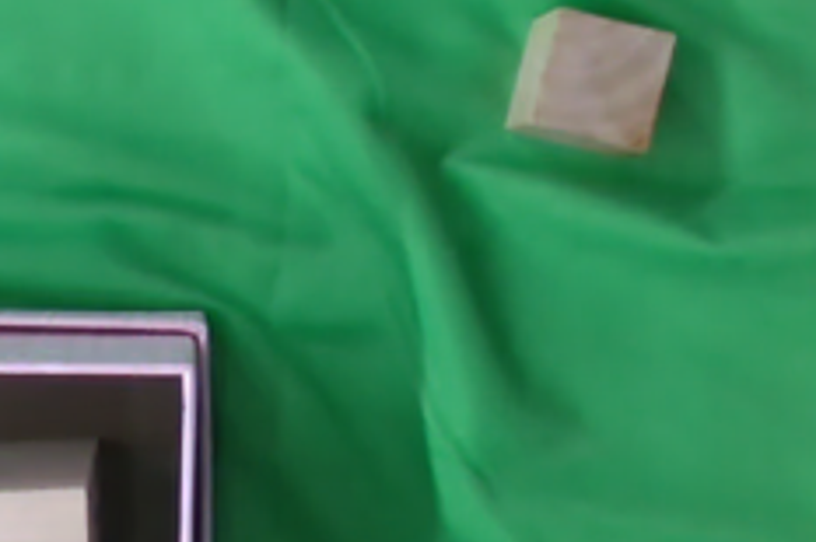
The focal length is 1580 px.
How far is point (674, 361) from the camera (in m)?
0.424
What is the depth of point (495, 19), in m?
0.425
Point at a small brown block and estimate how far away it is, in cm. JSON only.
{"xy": [600, 61], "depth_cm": 39.9}
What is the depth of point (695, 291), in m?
0.424
